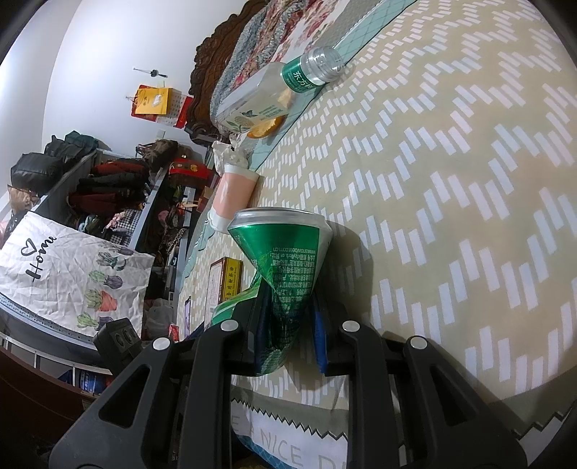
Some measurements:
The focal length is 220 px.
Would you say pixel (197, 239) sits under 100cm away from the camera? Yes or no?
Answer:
yes
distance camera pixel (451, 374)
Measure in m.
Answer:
0.044
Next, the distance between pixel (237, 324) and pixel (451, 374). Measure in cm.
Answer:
7.6
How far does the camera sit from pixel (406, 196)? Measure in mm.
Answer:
96
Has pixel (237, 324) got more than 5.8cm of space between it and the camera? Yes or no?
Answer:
yes
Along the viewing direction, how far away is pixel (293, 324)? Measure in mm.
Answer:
92
